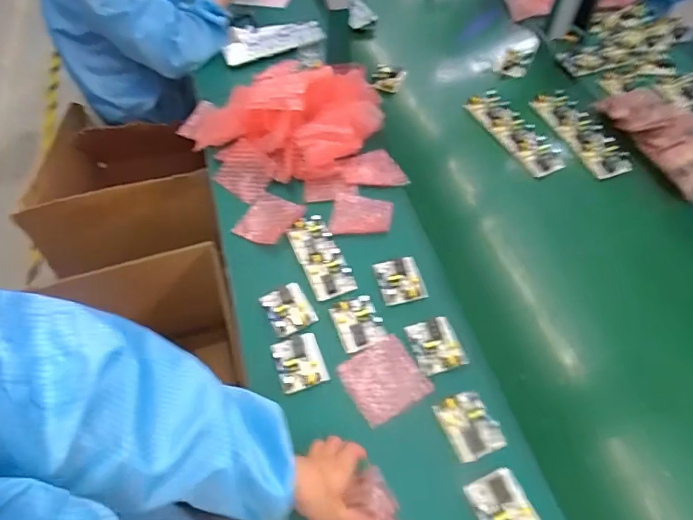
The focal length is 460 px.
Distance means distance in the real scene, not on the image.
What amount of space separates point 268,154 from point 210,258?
22.9cm

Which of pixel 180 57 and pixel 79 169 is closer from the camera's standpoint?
pixel 180 57

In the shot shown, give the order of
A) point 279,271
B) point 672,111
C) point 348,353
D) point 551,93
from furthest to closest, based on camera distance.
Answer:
point 551,93 > point 672,111 > point 279,271 > point 348,353

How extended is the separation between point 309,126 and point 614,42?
2.711 ft

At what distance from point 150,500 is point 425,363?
0.416 m

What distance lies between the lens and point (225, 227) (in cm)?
85.4

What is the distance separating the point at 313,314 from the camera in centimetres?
74.6

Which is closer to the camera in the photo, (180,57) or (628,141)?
(628,141)

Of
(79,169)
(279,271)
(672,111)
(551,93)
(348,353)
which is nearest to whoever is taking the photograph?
(348,353)

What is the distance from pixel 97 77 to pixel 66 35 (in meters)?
0.113

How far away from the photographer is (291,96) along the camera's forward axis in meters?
0.821

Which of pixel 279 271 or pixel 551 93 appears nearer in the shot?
pixel 279 271

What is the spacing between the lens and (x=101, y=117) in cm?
132.9

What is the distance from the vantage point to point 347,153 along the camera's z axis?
894mm

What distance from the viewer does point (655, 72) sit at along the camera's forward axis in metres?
1.096

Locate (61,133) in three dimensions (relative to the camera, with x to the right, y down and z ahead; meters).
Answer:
(-0.817, -0.362, 1.292)

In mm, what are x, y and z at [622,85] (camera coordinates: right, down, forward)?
(609, -385, 1061)

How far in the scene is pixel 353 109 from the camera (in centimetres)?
90.6

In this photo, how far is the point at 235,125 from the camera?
2.994 feet

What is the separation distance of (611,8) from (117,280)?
54.41 inches

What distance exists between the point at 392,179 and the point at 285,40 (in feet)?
1.628

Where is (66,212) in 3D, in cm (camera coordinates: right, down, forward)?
(-63.5, -10.8, 102.2)

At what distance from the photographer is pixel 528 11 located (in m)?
1.213
